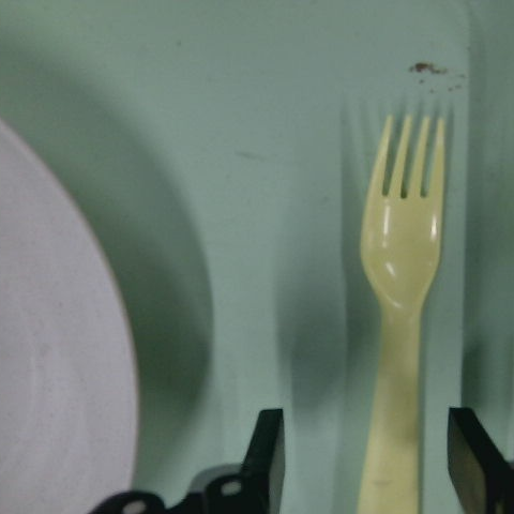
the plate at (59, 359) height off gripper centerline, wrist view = Up by 2.4 centimetres.
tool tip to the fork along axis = 0.7 centimetres.
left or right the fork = Right.
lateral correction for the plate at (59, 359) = Left.
